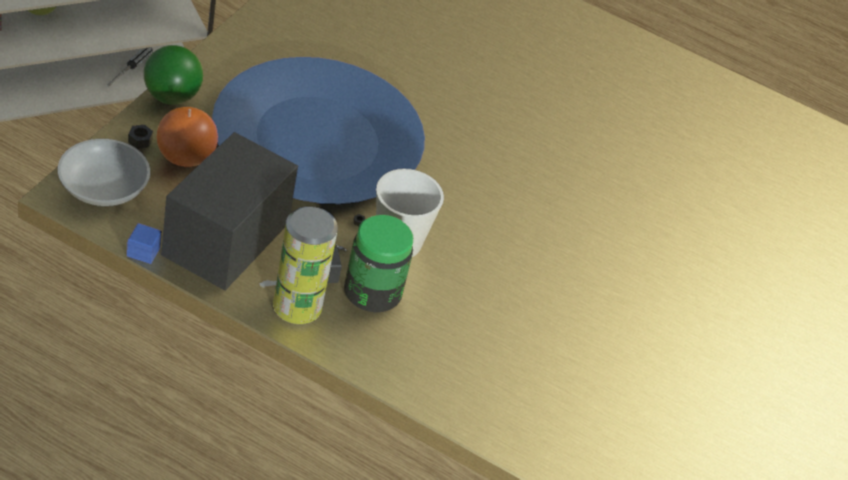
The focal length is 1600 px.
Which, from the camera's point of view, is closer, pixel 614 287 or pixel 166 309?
pixel 614 287

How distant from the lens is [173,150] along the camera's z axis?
1.811 meters

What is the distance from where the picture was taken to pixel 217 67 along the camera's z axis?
1.979 meters

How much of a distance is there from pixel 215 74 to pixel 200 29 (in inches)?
47.28

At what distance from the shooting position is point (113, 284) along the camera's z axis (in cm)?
283.2

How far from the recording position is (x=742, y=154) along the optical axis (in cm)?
204.2

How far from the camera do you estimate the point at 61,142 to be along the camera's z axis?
10.013 feet

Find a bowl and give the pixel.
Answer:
(103, 171)

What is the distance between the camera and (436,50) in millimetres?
2078

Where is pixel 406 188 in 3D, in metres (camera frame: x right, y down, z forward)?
(-0.020, -0.058, 1.809)

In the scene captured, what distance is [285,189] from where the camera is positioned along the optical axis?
1749 millimetres

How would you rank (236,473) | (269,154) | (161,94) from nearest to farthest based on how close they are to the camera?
(269,154) < (161,94) < (236,473)

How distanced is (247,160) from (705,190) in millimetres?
593

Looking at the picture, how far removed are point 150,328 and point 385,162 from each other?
3.302 feet

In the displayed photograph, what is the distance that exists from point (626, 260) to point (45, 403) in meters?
1.173

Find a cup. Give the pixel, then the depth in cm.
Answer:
(410, 201), 181.9 cm

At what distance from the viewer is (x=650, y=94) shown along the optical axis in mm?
2093

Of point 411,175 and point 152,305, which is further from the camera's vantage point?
point 152,305

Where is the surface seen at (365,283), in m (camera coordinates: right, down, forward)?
(-0.063, 0.047, 1.711)
